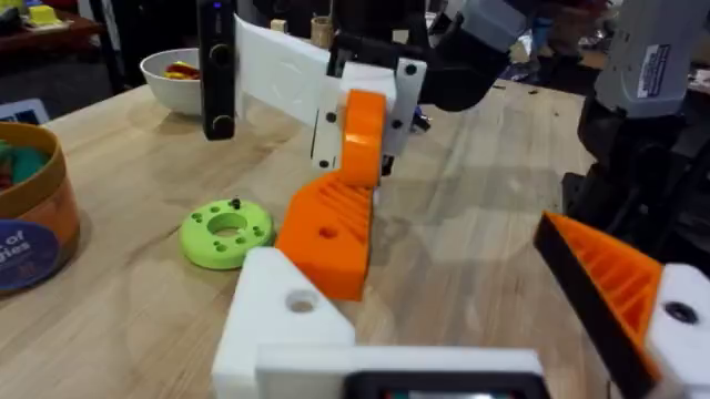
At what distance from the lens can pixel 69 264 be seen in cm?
36.7

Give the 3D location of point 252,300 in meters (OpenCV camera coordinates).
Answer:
(-0.032, 0.031, 0.130)

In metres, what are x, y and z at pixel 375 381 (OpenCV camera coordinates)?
(0.007, 0.051, 0.115)

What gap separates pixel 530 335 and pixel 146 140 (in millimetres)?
525

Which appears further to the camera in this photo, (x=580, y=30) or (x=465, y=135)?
(x=580, y=30)

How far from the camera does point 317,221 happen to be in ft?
0.585

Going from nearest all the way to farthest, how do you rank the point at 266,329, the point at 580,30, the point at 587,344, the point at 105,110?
the point at 266,329 < the point at 587,344 < the point at 105,110 < the point at 580,30

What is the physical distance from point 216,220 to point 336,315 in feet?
1.020

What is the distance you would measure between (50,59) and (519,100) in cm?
377.2

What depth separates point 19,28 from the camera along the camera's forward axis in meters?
1.223

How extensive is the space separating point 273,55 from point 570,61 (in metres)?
1.384

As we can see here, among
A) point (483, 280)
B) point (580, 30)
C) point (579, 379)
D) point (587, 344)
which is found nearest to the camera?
point (579, 379)

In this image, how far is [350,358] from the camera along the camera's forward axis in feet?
0.342

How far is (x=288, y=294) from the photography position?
13.4 centimetres

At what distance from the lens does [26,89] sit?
2.721 meters

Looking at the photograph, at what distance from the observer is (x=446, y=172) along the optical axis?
1.820 ft

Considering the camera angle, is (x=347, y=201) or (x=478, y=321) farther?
(x=478, y=321)

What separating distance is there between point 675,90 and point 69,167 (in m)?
0.645

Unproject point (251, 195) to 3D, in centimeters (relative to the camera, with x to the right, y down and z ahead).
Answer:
(-11.8, -0.9, 47.5)

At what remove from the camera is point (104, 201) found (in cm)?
44.4

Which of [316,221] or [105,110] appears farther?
[105,110]

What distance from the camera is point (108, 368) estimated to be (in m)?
0.291

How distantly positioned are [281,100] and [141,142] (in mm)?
324
